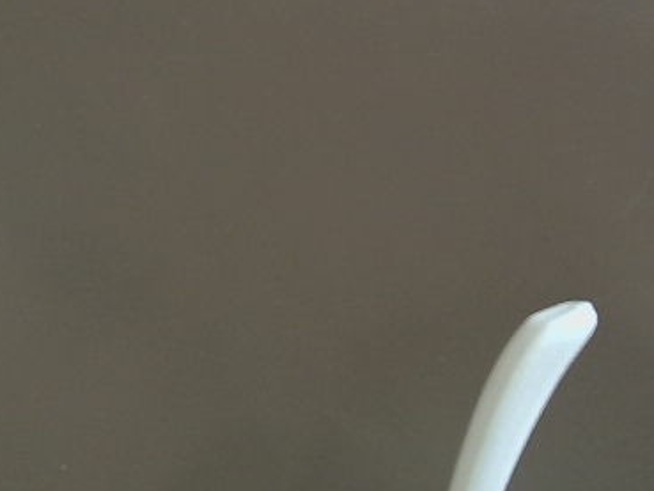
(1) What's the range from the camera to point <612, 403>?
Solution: 24.8 centimetres
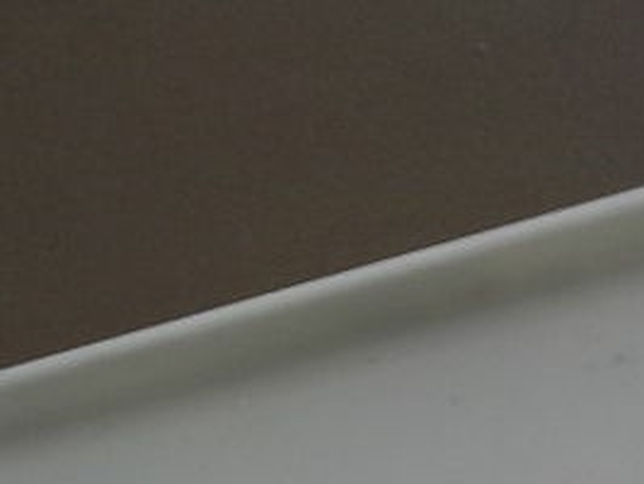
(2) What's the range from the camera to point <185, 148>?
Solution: 18.8 centimetres
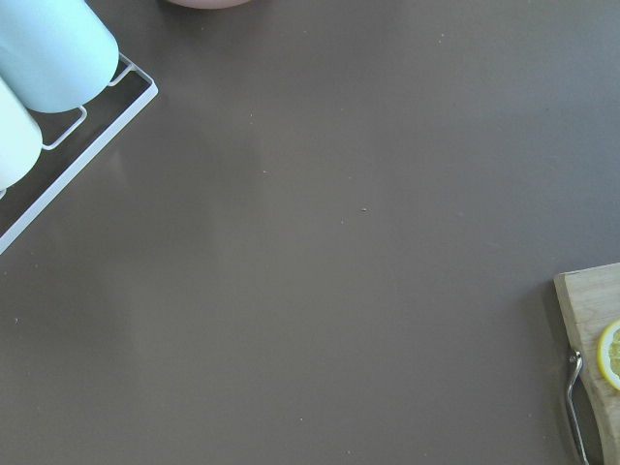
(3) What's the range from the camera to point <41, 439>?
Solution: 33.1 centimetres
